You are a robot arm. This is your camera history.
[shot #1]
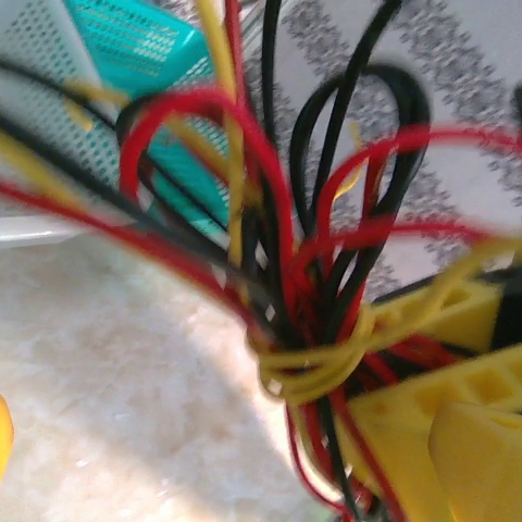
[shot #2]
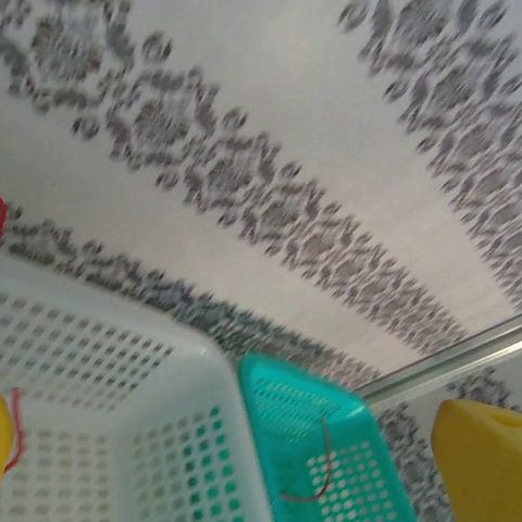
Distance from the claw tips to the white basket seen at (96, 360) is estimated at 8.5 in.
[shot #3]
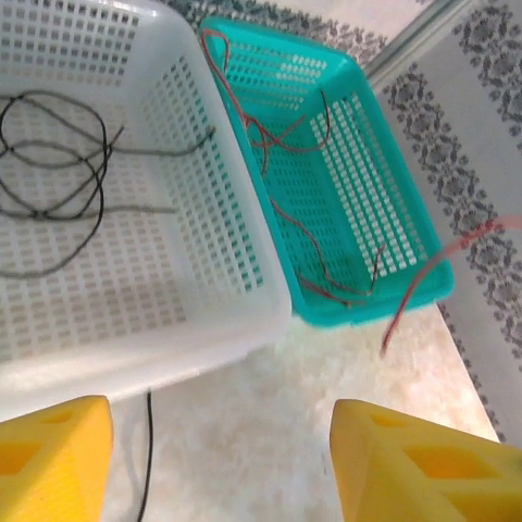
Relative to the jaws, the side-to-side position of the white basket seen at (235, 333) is 0.4 in right.
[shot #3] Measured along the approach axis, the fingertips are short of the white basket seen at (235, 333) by 8.3 in.
